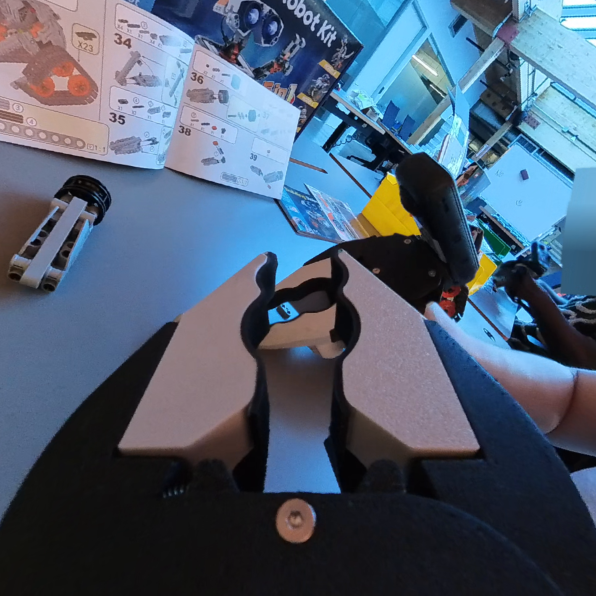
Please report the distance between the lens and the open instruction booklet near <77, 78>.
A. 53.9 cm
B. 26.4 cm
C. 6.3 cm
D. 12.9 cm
B
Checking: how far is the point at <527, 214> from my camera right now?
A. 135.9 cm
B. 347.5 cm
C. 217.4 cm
B
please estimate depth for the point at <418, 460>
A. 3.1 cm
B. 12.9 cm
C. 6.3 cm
C
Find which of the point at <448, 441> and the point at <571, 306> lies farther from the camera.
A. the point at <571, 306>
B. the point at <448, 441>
A
